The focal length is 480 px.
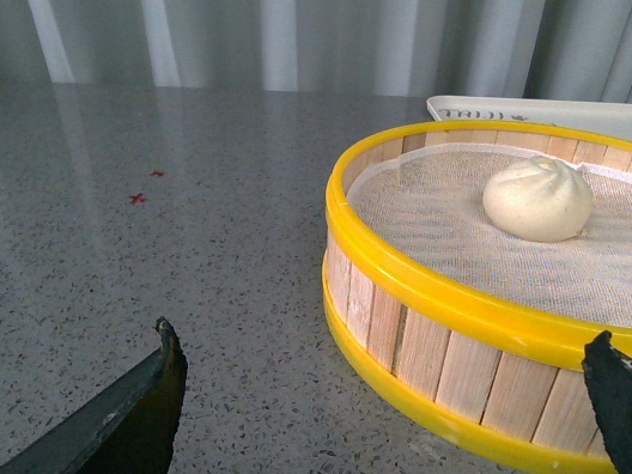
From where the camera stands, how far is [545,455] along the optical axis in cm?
16.1

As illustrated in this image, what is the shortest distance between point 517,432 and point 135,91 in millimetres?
646

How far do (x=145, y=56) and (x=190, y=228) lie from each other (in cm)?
44.4

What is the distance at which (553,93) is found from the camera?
672 millimetres

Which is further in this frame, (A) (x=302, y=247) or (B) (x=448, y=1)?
(B) (x=448, y=1)

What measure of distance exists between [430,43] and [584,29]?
201 millimetres

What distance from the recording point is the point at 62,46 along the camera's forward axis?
0.64 metres

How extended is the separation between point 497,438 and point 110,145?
0.43m

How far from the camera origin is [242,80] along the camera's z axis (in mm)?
685

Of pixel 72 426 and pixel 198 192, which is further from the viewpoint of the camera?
pixel 198 192

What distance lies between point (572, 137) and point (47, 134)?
0.48m

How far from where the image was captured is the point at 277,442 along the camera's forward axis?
0.18 m

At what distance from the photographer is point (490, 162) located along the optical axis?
0.33m

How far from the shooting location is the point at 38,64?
68.2 centimetres

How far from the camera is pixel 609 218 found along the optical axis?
0.29m

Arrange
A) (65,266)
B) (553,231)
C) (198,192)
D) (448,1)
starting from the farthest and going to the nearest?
(448,1) → (198,192) → (65,266) → (553,231)

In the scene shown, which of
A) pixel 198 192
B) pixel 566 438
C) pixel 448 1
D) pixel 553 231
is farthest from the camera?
pixel 448 1

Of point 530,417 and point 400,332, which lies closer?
point 530,417

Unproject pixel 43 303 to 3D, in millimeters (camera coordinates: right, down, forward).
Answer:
(-142, 35, 254)

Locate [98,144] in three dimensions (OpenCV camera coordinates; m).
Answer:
(-0.210, -0.089, 0.474)

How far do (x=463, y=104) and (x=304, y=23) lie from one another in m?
0.23

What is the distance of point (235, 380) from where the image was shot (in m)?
0.21

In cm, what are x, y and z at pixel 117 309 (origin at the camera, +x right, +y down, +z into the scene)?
(-10.2, 3.7, 24.9)
